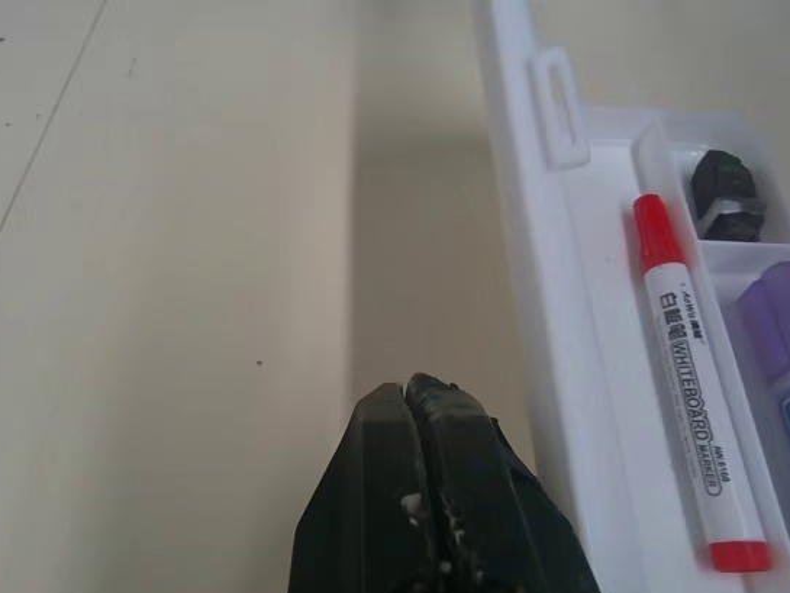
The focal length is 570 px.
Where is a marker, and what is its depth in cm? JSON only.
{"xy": [739, 550], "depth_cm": 15.1}
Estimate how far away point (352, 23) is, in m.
0.25
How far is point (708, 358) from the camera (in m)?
0.17
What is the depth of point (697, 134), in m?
0.22
